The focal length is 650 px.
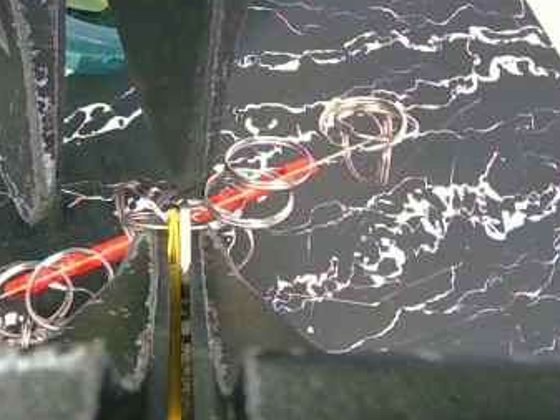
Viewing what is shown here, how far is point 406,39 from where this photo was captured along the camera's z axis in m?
0.644

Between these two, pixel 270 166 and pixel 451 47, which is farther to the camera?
pixel 451 47

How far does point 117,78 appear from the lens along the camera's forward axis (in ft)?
1.599

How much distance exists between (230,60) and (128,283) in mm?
67

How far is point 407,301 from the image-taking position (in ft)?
1.726

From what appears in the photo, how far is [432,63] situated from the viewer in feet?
2.117

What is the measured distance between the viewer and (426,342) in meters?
0.519

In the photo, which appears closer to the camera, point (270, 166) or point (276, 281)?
point (276, 281)

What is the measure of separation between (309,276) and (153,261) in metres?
0.384

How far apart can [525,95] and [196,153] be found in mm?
602

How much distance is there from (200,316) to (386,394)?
0.066 metres

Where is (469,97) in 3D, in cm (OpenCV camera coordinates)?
(18.0, -11.0, 64.8)

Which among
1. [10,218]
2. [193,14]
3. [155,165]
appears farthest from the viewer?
[155,165]

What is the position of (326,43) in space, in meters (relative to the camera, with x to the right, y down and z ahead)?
(0.042, -0.152, 0.596)

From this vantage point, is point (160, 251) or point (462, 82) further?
point (462, 82)

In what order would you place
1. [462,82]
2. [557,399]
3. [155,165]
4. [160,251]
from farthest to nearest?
[462,82]
[155,165]
[160,251]
[557,399]

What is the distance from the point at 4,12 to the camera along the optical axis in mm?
118

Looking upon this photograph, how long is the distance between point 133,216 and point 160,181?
3.6cm

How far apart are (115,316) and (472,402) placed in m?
0.065

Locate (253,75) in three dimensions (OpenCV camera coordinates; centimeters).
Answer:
(-2.3, -11.4, 54.6)

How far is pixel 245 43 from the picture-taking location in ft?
1.824

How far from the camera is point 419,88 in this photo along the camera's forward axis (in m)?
0.624

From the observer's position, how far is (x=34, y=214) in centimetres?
13.6
